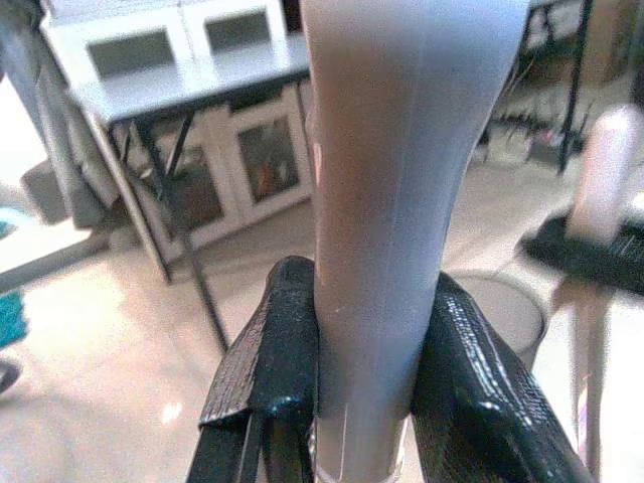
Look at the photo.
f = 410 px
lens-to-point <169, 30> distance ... 1059 mm
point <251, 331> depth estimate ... 65 mm
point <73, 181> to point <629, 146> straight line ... 1383 mm
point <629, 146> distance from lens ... 189 mm
